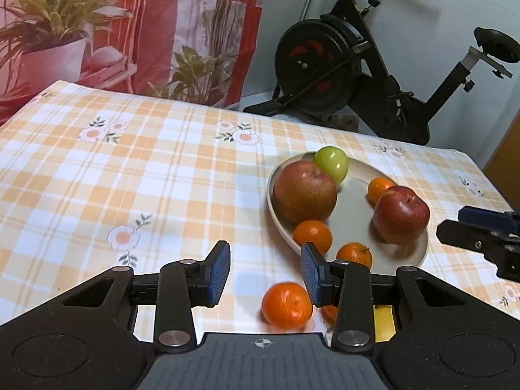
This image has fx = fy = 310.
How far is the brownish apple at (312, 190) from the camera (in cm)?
30.5
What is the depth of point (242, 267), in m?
0.265
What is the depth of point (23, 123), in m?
0.335
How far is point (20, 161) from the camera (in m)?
0.282
